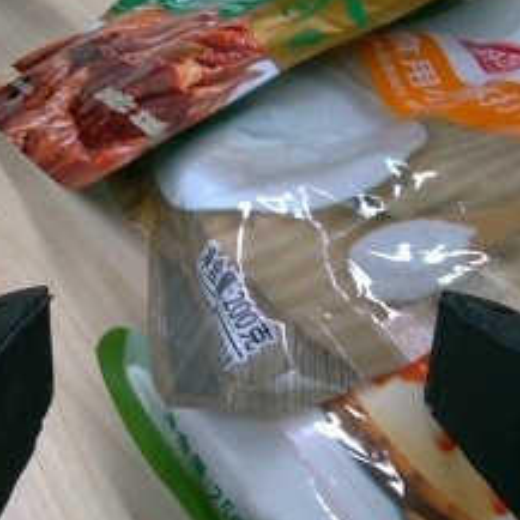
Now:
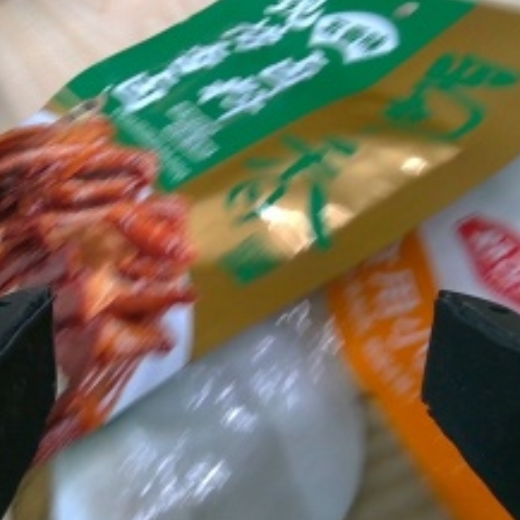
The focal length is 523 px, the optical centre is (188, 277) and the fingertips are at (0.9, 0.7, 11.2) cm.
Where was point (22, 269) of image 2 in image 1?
[114, 79]
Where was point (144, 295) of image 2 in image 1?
[227, 67]
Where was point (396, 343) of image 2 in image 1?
[428, 99]
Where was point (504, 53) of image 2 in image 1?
out of view
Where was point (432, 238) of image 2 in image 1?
[442, 45]
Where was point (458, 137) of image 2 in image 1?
out of view
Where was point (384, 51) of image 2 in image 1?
out of view
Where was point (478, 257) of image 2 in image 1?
[481, 59]
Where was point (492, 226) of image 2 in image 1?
[487, 43]
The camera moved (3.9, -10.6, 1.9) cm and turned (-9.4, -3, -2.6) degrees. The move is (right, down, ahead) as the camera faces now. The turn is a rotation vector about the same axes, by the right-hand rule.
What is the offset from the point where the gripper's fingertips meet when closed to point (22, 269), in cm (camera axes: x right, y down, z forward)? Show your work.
Match in image 1: (114, 79)
Lens distortion: small
Without the rotation = (114, 79) rotated by (9.4, 3, 2.6) degrees = (149, -28)
Disparity in y = -28 - 269 = -297 px
Pixels from centre = -28 - 277 = -305 px
Depth = (focal length * move down - pixels from centre * move ahead) / disparity = (523 * (-10.6) - (-305) * 1.9) / (-297) = (-5543.8 - (-579.5)) / (-297) = -4964.3 / (-297) = 16.7 cm
Right of the camera = (x - centre x) * depth / focal length = (22 - 188) * 16.7 / 523 = -5.3 cm
Down from the camera = (y - centre y) * depth / focal length = (269 - 277) * 16.7 / 523 = -0.3 cm
Offset = (right, down, depth) - fingertips = (-5.3, -0.3, 16.7) - (0.9, 0.7, 11.2) = (-6.2, -1.0, 5.5) cm
Is that point where the fingertips would close? no
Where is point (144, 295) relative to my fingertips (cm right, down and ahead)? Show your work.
Match in image 1: (227, 67)
Lens distortion: small
Without the rotation = (227, 67) rotated by (9.4, 3, 2.6) degrees = (272, -39)
Disparity in y = -39 - 295 = -334 px
Pixels from centre = -39 - 277 = -316 px
Depth = (focal length * move down - pixels from centre * move ahead) / disparity = (523 * (-10.6) - (-316) * 1.9) / (-334) = (-5543.8 - (-600.4)) / (-334) = -4943.4 / (-334) = 14.8 cm
Right of the camera = (x - centre x) * depth / focal length = (144 - 188) * 14.8 / 523 = -1.2 cm
Down from the camera = (y - centre y) * depth / focal length = (295 - 277) * 14.8 / 523 = 0.5 cm
Offset = (right, down, depth) - fingertips = (-1.2, 0.5, 14.8) - (0.9, 0.7, 11.2) = (-2.1, -0.2, 3.6) cm
Is that point where the fingertips would close? no
